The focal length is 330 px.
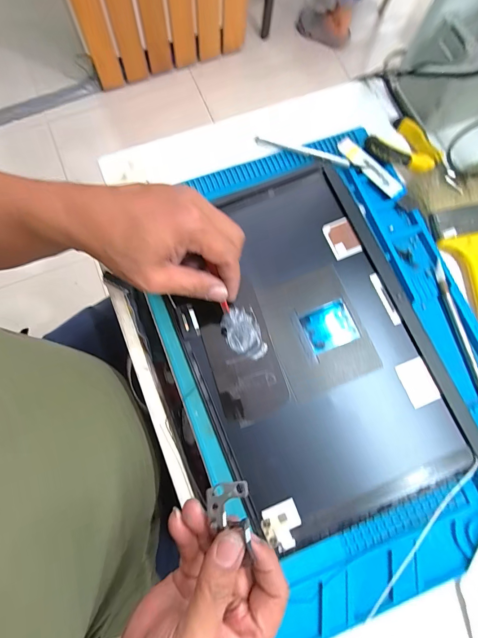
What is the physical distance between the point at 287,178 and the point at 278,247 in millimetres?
83

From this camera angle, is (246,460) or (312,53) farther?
(312,53)

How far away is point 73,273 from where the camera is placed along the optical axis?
1.128 meters

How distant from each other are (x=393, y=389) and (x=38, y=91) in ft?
6.060

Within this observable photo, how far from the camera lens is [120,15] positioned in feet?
4.204

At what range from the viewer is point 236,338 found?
337mm

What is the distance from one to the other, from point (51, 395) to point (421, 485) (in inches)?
13.48

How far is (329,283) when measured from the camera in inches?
14.22

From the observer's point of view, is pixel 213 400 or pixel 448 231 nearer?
pixel 213 400

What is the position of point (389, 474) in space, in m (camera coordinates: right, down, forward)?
(0.146, 0.152, 0.314)

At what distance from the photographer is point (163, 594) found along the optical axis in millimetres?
239

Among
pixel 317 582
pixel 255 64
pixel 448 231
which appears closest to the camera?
pixel 317 582

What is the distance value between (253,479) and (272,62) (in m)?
1.704

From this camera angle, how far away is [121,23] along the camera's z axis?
4.255ft

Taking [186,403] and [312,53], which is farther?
[312,53]

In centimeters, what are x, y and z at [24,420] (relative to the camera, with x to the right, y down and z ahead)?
(-14.8, 7.1, 21.6)

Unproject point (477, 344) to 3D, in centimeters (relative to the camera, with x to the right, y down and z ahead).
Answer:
(25.3, 2.8, 35.6)

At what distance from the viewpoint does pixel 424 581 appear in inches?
11.69

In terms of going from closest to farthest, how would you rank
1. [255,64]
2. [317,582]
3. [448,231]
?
[317,582]
[448,231]
[255,64]

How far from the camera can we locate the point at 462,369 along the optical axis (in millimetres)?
351

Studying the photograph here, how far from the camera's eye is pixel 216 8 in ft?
4.208

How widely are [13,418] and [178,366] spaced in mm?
153

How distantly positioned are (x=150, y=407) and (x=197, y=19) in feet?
5.119
